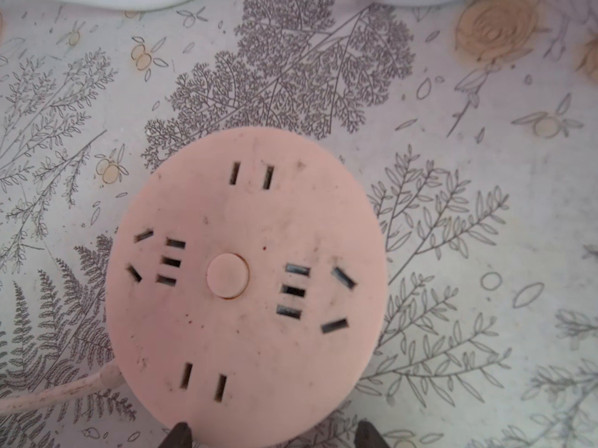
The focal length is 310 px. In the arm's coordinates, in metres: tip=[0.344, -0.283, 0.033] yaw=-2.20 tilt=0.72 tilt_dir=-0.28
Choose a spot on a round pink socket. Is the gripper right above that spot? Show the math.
Round pink socket: at (246, 285)
Going straight down, the gripper lands at: (274, 438)
Offset right in the picture ≈ -0.005 m
Offset up in the picture ≈ 0.042 m
Picture right, in the arm's axes = (cos(yaw), sin(yaw)) = (cos(-2.20), sin(-2.20)) = (-0.589, -0.808)
Picture up, in the arm's axes = (-sin(yaw), cos(yaw)) = (0.808, -0.589)
Move = offset right * picture right + offset up * picture up = -0.005 * (-0.589, -0.808) + 0.042 * (0.808, -0.589) = (0.037, -0.021) m
New position = tip + move = (0.344, -0.283) + (0.037, -0.021) = (0.381, -0.304) m
Length of the move = sqrt(0.037^2 + (-0.021)^2) = 0.043 m
Lined up (within 0.02 m)? 0.043 >= 0.02, so no
